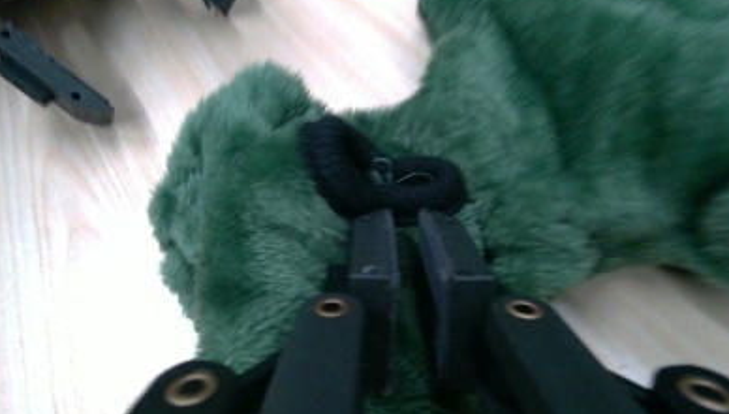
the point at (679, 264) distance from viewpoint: 97mm
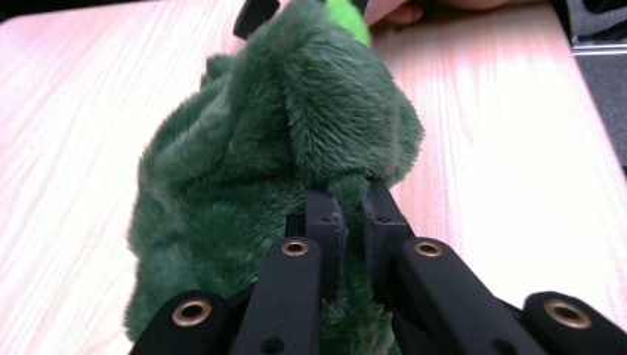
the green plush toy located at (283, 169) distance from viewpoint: 98mm
